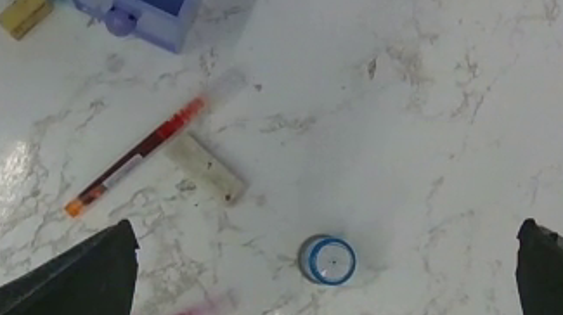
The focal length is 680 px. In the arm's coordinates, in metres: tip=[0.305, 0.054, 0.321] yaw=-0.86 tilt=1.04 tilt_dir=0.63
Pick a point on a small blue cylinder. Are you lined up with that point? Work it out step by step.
Small blue cylinder: at (328, 258)
Going straight down, the gripper lands at: (264, 260)
Offset right in the picture ≈ 0.034 m
Offset up in the picture ≈ 0.000 m
Picture right, in the arm's axes = (cos(yaw), sin(yaw)) = (cos(-0.86), sin(-0.86)) = (0.652, -0.758)
Picture up, in the arm's axes = (-sin(yaw), cos(yaw)) = (0.758, 0.652)
Move = offset right × picture right + offset up × picture up = 0.034 × (0.652, -0.758) + 0.000 × (0.758, 0.652) = (0.022, -0.026) m
Goal = tip + move = (0.305, 0.054) + (0.022, -0.026) = (0.327, 0.028) m
Length of the move = √(0.022² + (-0.026)²) = 0.034 m
Lined up (within 0.02 m)? 0.034 ≥ 0.02, so no
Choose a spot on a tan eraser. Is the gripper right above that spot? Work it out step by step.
Tan eraser: at (207, 167)
Going straight down, the gripper lands at: (264, 260)
Offset right in the picture ≈ -0.038 m
Offset up in the picture ≈ 0.060 m
Picture right, in the arm's axes = (cos(yaw), sin(yaw)) = (cos(-0.86), sin(-0.86)) = (0.652, -0.758)
Picture up, in the arm's axes = (-sin(yaw), cos(yaw)) = (0.758, 0.652)
Move = offset right × picture right + offset up × picture up = -0.038 × (0.652, -0.758) + 0.060 × (0.758, 0.652) = (0.021, 0.068) m
Goal = tip + move = (0.305, 0.054) + (0.021, 0.068) = (0.326, 0.122) m
Length of the move = √(0.021² + 0.068²) = 0.071 m
Lined up (within 0.02 m)? 0.071 ≥ 0.02, so no
